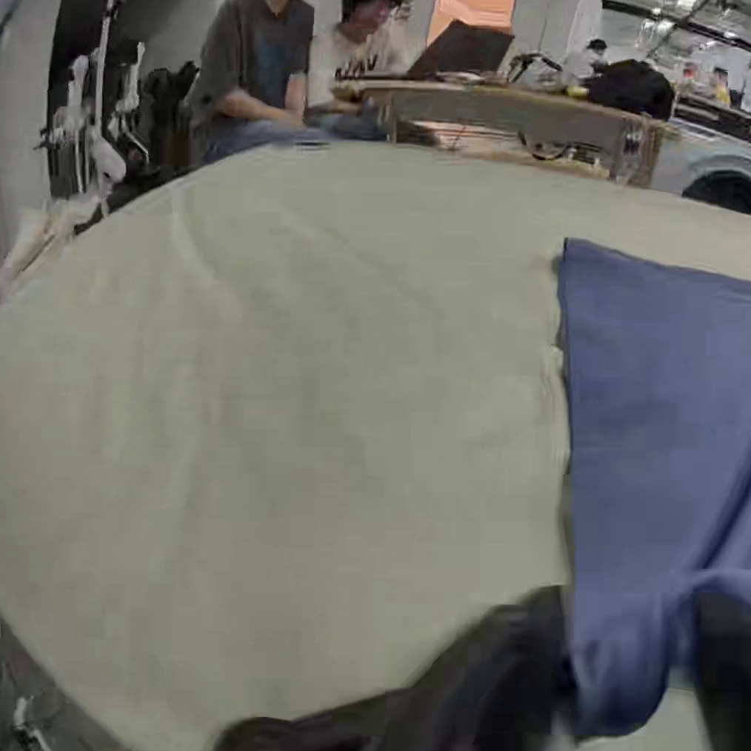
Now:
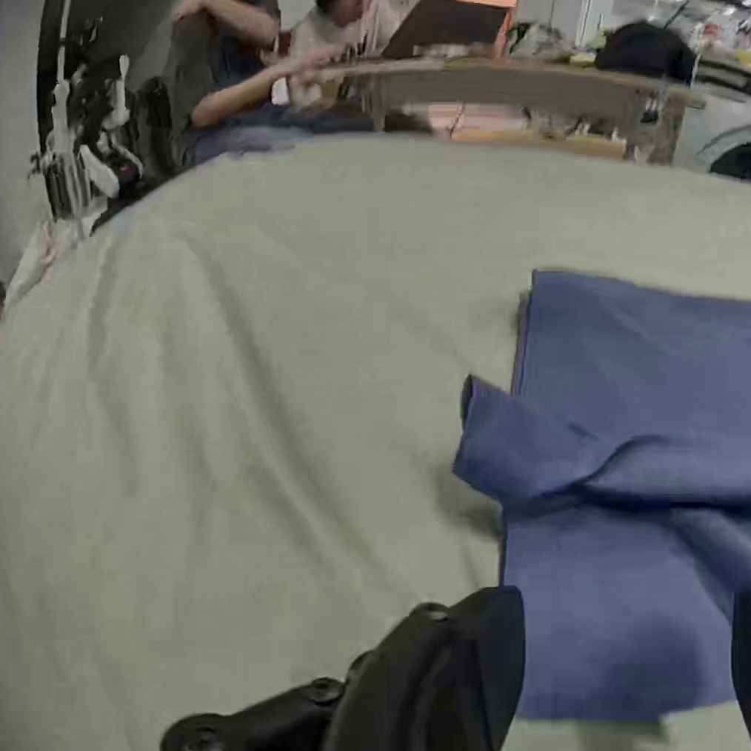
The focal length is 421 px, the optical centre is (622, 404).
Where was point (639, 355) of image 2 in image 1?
[635, 280]
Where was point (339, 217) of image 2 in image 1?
[419, 196]
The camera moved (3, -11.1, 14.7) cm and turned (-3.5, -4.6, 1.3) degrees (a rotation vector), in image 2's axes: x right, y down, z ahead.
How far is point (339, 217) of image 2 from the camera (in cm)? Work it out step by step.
Match in image 1: (419, 196)
Lens distortion: too large to triangulate
Depth: about 29.6 cm
